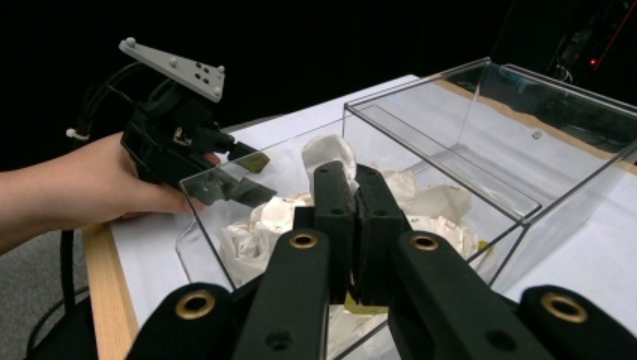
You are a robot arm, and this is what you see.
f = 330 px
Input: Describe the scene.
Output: A black gripper reaches over a clear plastic container holding crumpled white packets, on a table with a white covering. On the left, a person's hand holds another black device with a light grey perforated plate on top. The background is mostly dark.
Input: how about the spot at x=269, y=290, is it farther than 35 millimeters from the camera
True or false?
Output: true
Input: Ranking the white packets at x=443, y=204 and the box at x=556, y=84 by distance from the camera, which comes out farther?
Output: the box
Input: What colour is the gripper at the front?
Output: Black
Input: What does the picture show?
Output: A gripper is held over a clear container of white packets while a hand holds another black device beside it.
